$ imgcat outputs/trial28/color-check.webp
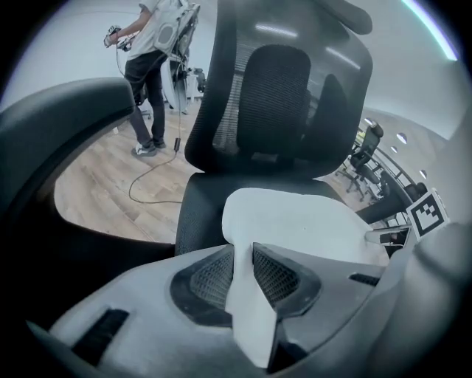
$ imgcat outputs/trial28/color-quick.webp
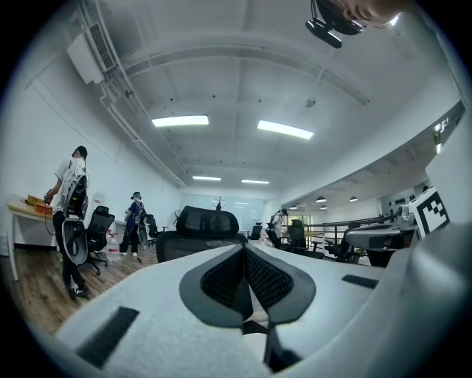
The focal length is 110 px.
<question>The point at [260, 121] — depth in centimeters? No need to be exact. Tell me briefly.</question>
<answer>181 centimetres, roughly.</answer>
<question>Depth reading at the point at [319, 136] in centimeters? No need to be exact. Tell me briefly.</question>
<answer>Around 287 centimetres.</answer>
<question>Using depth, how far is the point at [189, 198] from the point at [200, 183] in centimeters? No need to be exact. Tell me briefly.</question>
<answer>It's about 95 centimetres.</answer>
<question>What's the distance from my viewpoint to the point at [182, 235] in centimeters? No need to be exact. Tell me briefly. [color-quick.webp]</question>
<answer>Estimated at 50 centimetres.</answer>
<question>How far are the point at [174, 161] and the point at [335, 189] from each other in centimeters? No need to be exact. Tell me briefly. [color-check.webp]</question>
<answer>Roughly 193 centimetres in a straight line.</answer>
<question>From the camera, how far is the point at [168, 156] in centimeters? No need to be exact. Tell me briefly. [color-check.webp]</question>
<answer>Estimated at 90 centimetres.</answer>
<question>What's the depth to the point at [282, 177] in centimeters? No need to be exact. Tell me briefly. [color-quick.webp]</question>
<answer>Looks like 580 centimetres.</answer>
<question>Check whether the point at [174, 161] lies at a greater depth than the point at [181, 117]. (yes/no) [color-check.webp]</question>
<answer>no</answer>
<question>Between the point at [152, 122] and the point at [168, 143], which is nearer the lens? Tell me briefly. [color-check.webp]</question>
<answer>The point at [168, 143], it seems.</answer>
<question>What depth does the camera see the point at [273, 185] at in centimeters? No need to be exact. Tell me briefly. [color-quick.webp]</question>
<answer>I'd estimate 584 centimetres.</answer>
